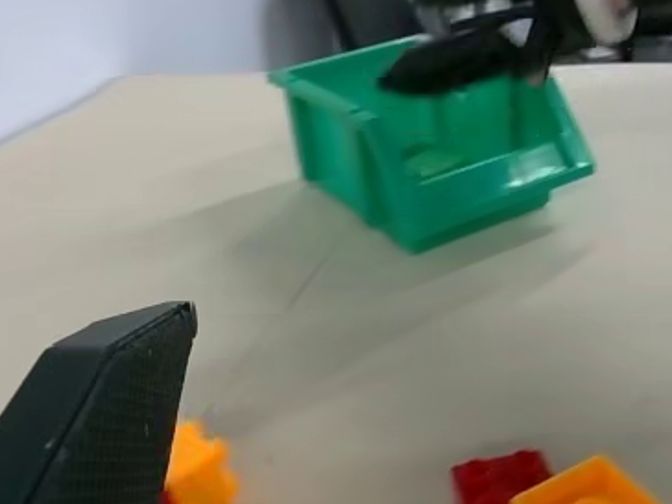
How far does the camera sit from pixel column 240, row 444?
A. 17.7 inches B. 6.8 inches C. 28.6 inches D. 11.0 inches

D. 11.0 inches

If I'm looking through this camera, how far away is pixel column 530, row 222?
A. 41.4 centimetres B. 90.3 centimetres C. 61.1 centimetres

A. 41.4 centimetres

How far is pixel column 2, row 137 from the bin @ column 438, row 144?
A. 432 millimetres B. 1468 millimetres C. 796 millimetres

A. 432 millimetres

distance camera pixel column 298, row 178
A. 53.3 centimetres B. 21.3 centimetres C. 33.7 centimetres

A. 53.3 centimetres

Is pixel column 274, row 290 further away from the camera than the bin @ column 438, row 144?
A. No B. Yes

A. No

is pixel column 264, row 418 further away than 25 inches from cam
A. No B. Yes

A. No

